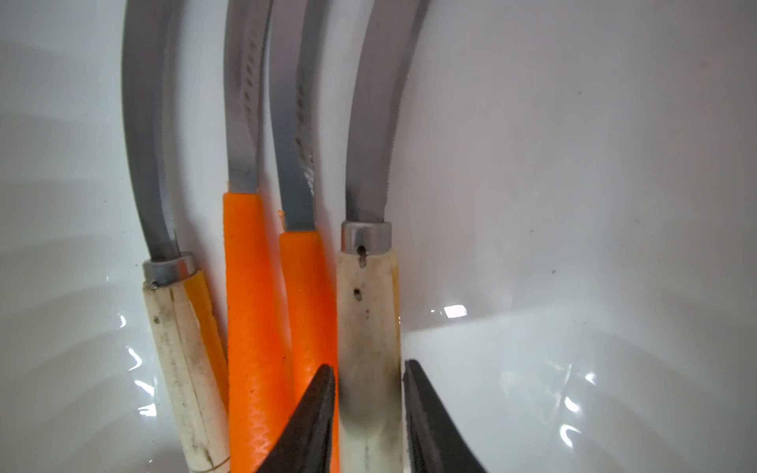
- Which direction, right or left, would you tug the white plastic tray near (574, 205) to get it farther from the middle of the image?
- Right
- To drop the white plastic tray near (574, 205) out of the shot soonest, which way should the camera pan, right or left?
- Left
